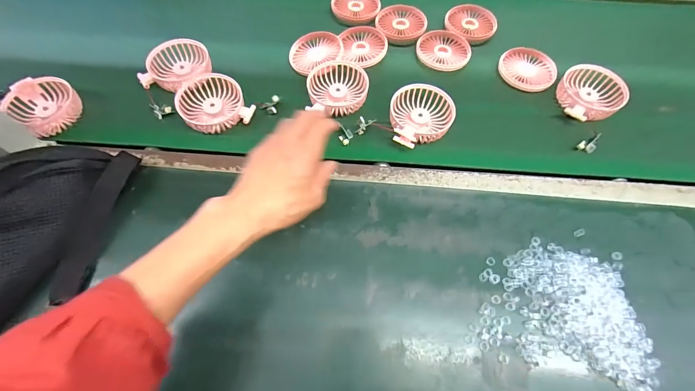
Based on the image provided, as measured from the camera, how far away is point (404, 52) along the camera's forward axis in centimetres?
53.4

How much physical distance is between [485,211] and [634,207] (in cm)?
19.7

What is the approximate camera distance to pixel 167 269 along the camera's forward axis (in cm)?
23.9

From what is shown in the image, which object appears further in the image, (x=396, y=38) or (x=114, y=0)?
(x=114, y=0)

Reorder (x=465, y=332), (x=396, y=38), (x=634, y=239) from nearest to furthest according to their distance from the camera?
1. (x=465, y=332)
2. (x=634, y=239)
3. (x=396, y=38)

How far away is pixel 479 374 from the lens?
1.082 feet

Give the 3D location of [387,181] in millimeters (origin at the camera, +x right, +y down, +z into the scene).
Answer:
(53, -19, 426)

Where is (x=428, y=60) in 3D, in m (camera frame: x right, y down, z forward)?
(0.132, -0.220, 0.525)

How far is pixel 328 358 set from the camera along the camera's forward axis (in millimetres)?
343

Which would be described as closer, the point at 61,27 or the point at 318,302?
the point at 318,302

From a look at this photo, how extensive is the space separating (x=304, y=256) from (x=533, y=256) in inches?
10.48

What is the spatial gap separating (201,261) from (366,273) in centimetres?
18.4

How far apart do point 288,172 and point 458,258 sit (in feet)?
0.73

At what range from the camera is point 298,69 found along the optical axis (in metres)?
0.52

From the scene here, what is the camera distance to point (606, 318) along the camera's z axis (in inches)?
13.65

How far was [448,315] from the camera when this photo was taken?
13.88 inches

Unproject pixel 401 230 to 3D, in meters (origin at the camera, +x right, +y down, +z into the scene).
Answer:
(0.065, 0.042, 0.395)

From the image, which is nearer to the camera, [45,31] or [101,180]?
[101,180]

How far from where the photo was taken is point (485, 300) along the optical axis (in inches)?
14.17

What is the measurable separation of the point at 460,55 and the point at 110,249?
564 millimetres

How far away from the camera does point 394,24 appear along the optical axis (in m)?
0.56

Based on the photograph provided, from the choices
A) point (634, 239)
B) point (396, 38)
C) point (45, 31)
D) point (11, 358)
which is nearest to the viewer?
point (11, 358)

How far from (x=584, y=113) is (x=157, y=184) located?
59.9 cm
